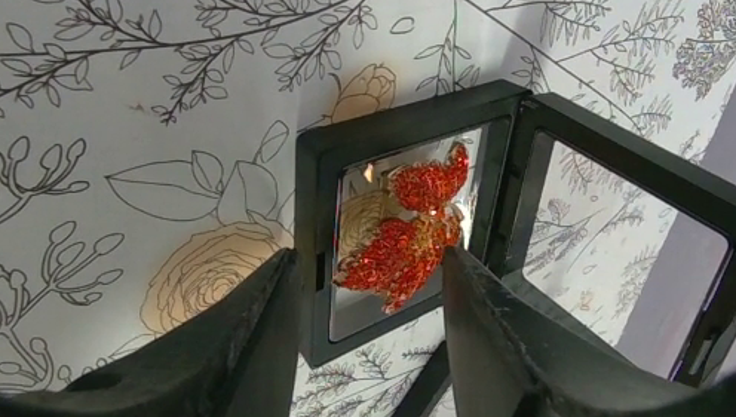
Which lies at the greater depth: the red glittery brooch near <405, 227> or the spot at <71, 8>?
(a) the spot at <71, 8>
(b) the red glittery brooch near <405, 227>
(b) the red glittery brooch near <405, 227>

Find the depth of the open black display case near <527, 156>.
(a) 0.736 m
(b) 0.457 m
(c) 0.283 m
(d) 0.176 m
(d) 0.176 m

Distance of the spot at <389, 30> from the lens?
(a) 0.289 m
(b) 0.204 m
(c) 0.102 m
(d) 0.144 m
(d) 0.144 m

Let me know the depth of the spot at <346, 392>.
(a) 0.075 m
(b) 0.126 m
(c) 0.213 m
(c) 0.213 m

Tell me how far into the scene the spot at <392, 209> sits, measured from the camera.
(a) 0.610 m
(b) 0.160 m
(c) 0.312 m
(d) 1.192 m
(b) 0.160 m

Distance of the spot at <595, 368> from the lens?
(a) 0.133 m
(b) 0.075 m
(b) 0.075 m

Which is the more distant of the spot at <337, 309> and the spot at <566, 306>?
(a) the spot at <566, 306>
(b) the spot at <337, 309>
(a) the spot at <566, 306>

